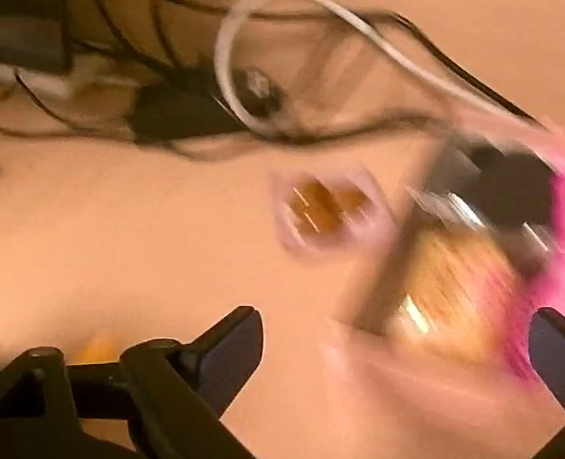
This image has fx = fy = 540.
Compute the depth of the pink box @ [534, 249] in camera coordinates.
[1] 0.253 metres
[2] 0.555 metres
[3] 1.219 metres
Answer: [1] 0.253 metres
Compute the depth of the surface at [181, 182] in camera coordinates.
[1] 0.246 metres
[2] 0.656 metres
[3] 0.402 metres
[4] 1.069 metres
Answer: [3] 0.402 metres
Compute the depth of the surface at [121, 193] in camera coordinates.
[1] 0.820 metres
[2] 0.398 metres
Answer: [2] 0.398 metres
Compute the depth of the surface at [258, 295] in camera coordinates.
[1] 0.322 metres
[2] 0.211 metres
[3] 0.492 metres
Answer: [1] 0.322 metres
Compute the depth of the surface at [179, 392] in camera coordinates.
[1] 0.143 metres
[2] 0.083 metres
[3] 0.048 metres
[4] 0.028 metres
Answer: [2] 0.083 metres
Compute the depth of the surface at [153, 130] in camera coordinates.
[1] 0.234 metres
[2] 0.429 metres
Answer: [2] 0.429 metres
